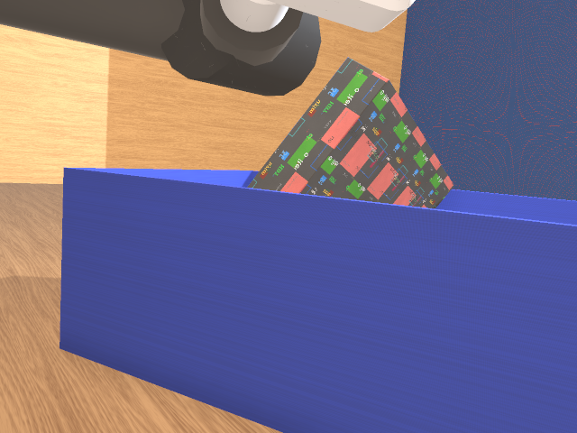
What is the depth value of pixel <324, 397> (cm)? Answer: Approximately 45.1 cm
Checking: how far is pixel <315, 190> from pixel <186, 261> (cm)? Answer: Approximately 14.8 cm
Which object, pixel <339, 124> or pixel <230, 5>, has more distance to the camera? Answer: Pixel <339, 124>
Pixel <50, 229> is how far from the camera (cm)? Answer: Approximately 141.7 cm
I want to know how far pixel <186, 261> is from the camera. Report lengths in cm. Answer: Approximately 51.5 cm
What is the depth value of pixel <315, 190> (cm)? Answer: Approximately 52.5 cm
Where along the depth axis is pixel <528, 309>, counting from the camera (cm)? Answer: Approximately 36.8 cm
